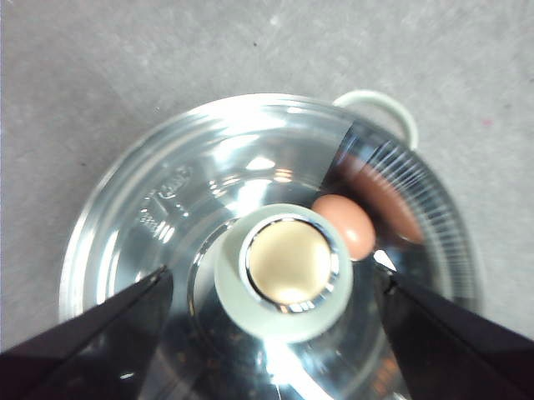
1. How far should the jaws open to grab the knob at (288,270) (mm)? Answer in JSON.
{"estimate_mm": 39}
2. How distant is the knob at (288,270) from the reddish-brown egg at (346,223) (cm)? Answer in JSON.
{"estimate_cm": 12.7}
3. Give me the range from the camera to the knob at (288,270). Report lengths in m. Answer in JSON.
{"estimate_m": 0.173}
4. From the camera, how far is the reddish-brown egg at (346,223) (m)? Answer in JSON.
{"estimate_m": 0.290}
